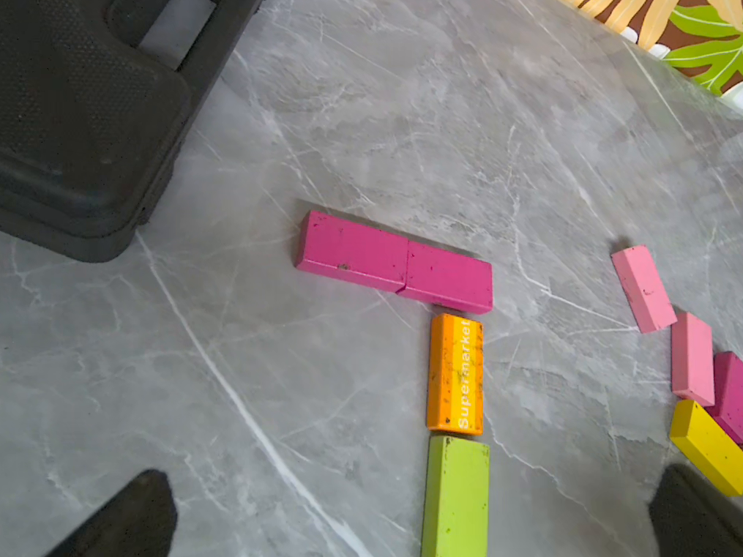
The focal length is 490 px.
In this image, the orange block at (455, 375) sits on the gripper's right.
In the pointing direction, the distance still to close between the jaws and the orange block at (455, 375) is fourteen centimetres.
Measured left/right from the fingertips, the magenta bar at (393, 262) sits one centimetre left.
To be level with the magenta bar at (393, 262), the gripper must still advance eighteen centimetres.
